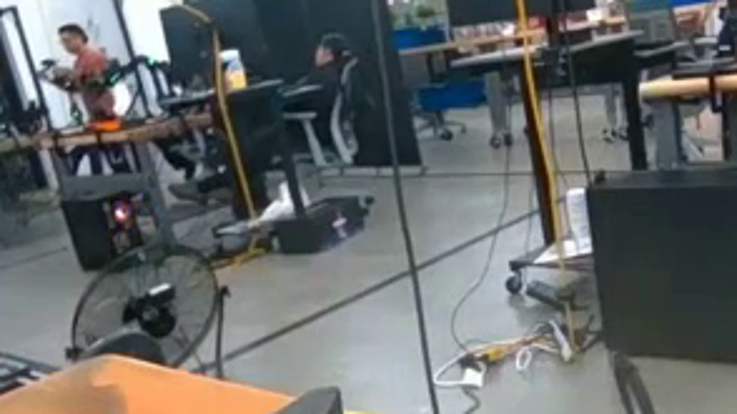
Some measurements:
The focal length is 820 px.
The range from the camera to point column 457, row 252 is 4.29 m.
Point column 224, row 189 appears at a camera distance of 5.66 m.
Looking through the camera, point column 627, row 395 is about 2.12 m away.
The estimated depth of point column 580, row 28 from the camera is 3.03 m.
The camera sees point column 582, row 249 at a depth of 3.16 m.
